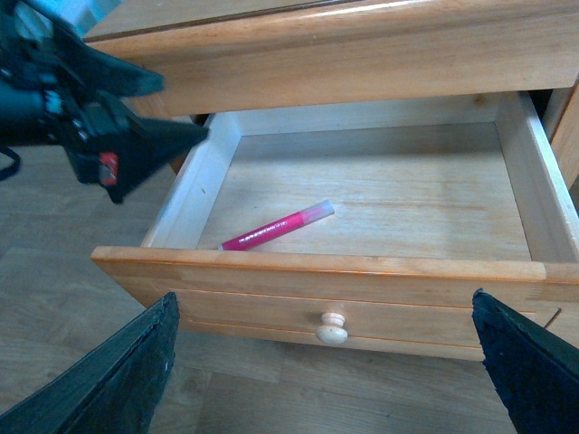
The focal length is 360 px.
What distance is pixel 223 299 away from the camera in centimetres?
29.5

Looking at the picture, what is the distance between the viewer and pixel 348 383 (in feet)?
1.874

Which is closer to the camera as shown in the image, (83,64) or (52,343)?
(83,64)

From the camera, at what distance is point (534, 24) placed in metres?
0.255

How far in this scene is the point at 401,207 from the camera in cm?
38.4

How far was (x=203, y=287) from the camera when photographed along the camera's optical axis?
0.937ft

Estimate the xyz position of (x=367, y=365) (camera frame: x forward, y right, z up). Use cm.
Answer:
(58.3, 12.6, -23.4)

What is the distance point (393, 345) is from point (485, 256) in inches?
4.70

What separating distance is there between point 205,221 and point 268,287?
184 mm

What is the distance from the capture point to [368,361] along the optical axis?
0.587 meters

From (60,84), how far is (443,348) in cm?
34.4

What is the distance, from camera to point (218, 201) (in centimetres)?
44.4

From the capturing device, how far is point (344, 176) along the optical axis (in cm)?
42.8

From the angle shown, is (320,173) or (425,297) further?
(320,173)

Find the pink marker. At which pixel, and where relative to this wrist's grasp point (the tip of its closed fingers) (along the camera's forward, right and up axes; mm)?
(277,228), offset (292, -22, 15)

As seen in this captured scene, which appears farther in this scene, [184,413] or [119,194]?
[184,413]

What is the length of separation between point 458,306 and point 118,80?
28.3 centimetres

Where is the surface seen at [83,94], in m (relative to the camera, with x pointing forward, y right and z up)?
(0.241, -0.140, 0.086)

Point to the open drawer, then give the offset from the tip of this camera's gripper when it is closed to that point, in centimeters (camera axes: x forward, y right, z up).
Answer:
(380,277), offset (12.7, 4.9, -1.3)
